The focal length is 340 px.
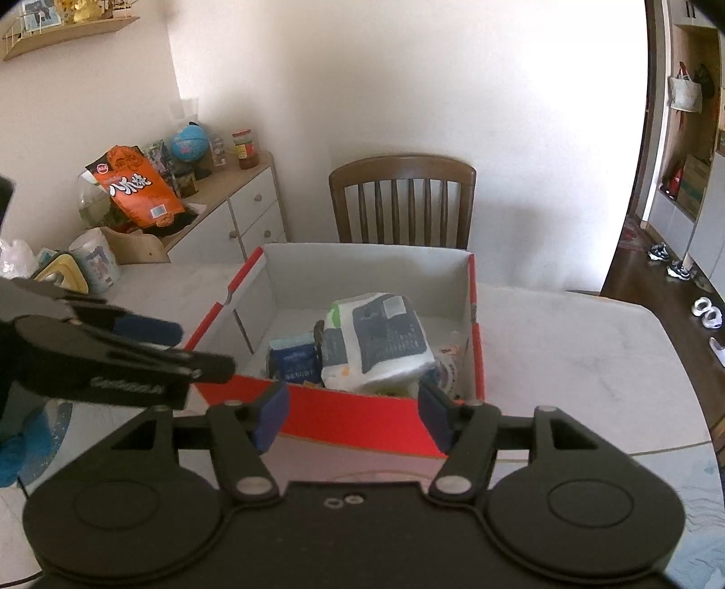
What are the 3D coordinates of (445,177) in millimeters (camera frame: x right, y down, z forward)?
(272, -403, 941)

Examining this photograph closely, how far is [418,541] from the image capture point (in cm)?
4.4

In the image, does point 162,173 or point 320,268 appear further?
point 162,173

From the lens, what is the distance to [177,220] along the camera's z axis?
686 millimetres

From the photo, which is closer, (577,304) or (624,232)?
(577,304)

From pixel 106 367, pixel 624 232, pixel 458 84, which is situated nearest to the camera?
pixel 106 367

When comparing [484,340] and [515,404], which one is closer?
[515,404]

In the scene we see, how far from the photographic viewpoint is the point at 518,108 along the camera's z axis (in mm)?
787

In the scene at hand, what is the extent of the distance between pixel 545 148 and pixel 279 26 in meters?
0.914

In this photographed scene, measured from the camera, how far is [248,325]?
41.4 centimetres

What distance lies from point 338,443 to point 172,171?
3.441 feet

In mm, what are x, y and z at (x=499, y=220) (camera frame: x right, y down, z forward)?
(491, -309, 1056)

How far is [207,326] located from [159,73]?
3.653ft

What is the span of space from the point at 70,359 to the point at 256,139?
115.5 cm

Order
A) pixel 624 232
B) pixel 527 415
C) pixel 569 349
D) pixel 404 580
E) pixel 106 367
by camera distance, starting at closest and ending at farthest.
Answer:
1. pixel 404 580
2. pixel 106 367
3. pixel 527 415
4. pixel 569 349
5. pixel 624 232

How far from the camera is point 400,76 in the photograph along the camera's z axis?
0.816 metres

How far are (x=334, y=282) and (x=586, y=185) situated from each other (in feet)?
3.206

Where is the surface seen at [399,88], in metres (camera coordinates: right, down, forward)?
(0.130, -0.662, 0.842)

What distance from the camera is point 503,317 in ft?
1.438

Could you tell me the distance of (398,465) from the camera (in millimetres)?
304

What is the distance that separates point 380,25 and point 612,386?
40.36 inches

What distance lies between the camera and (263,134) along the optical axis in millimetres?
1023

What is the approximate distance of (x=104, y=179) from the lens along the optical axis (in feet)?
1.819
